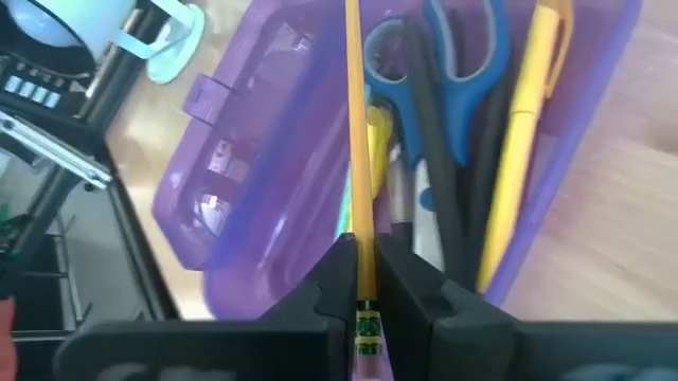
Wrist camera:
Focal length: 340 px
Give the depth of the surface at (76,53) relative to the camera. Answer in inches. 12.5 in.
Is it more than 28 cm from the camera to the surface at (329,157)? Nope.
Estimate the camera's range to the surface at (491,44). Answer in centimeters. 15.4 cm.
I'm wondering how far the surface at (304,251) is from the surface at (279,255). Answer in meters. 0.022 m.
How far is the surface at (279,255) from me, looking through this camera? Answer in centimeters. 21.6 cm.
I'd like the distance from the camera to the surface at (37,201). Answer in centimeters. 45.7 cm.
